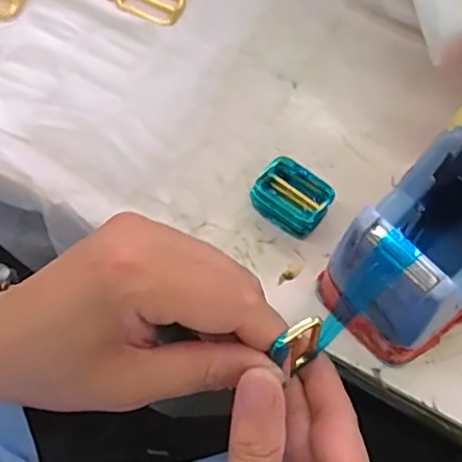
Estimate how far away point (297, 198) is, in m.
0.36
